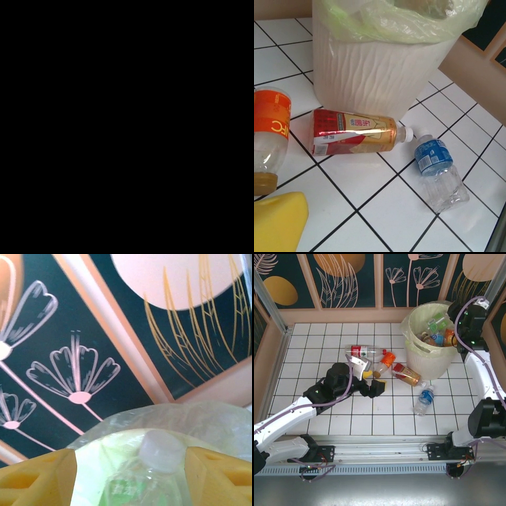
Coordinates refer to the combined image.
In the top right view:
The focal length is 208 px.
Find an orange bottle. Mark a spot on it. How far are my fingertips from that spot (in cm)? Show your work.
Where the fingertips would meet: at (409, 202), depth ≈ 9.4 cm
Orange bottle: at (263, 139), depth ≈ 27.9 cm
Forward = object depth - fingertip depth = 27.9 - 9.4 = 18.5 cm
Right of the fingertips ≈ -19.6 cm
Down from the fingertips ≈ -1.8 cm
Distance = √(forward² + right² + down²) = √(18.5² + (-19.6)² + (-1.8)²) = 27.0 cm
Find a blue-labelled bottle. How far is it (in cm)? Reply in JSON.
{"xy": [438, 170], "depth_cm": 38.2}
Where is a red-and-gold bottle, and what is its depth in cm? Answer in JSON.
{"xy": [352, 131], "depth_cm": 32.8}
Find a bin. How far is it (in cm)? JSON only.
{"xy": [376, 57], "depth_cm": 28.6}
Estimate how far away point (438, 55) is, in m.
0.320
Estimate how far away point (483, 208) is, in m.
0.412
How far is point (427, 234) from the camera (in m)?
0.337
